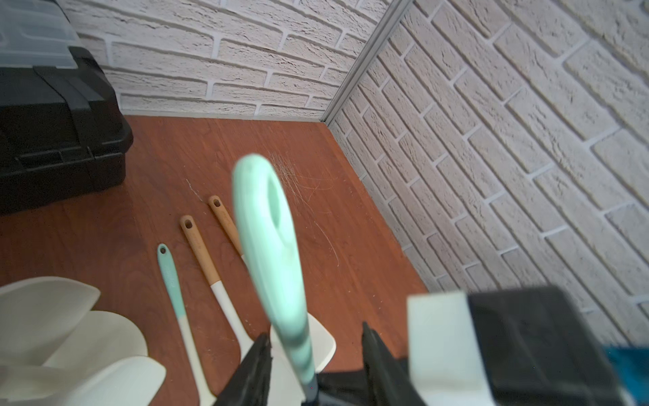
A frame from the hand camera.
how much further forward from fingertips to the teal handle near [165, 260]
8.8in
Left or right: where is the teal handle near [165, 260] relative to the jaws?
left
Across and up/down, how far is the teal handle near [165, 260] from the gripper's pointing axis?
left by 9.5in; down by 5.4in
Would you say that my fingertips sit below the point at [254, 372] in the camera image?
no
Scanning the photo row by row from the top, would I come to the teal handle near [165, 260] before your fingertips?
yes
